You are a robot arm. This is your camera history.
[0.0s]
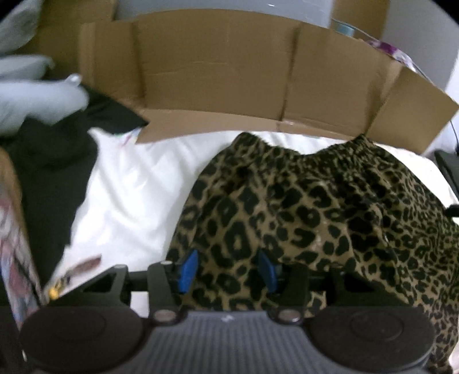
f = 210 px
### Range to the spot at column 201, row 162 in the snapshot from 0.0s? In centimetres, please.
27.8cm

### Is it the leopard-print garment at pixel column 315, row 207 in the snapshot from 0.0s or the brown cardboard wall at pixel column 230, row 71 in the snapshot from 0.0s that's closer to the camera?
the leopard-print garment

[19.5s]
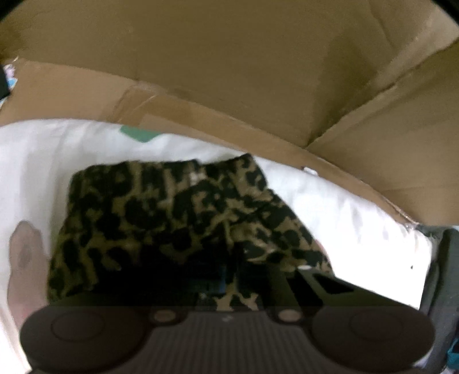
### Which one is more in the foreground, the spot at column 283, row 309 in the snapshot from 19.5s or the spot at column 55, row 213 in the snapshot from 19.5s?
the spot at column 283, row 309 in the snapshot from 19.5s

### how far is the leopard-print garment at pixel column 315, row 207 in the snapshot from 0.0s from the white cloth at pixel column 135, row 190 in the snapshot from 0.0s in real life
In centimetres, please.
21.1cm

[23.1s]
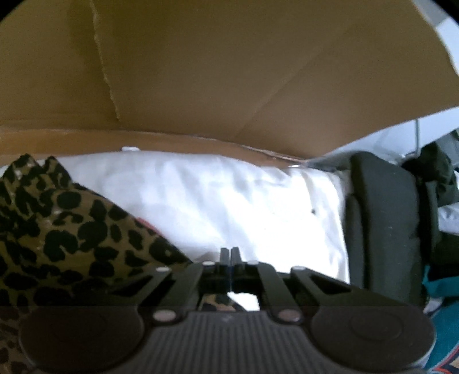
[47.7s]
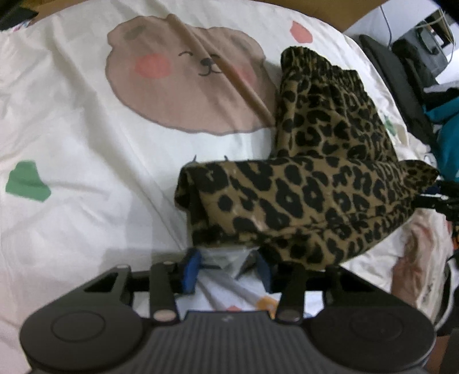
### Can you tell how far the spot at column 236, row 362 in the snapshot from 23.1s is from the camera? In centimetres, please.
3.8cm

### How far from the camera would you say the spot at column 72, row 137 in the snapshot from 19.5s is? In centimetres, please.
17.9cm

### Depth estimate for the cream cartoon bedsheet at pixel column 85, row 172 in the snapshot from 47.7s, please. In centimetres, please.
13.9cm

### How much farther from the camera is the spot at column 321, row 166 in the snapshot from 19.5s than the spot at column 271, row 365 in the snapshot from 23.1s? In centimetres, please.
19.5cm

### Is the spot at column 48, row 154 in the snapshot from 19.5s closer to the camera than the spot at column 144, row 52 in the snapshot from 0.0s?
yes

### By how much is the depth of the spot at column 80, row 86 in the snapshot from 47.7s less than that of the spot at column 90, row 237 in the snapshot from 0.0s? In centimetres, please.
4.1cm

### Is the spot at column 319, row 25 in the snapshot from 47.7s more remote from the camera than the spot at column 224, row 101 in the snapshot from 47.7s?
yes

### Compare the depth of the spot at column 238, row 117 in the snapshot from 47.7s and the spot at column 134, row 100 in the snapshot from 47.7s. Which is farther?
the spot at column 238, row 117 in the snapshot from 47.7s

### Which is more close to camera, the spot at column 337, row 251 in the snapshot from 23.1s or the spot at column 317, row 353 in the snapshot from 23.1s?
the spot at column 317, row 353 in the snapshot from 23.1s

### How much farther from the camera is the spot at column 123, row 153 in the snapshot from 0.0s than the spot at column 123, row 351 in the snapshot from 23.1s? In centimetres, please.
20.6cm

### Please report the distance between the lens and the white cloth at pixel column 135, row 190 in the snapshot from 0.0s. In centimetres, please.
23.1cm

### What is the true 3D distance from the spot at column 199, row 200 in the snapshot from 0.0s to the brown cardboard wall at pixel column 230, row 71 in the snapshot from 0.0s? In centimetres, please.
31.1cm

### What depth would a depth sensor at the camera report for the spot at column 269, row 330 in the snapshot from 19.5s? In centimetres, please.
5.2cm

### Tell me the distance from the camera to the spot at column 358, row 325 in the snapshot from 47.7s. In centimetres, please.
4.5cm

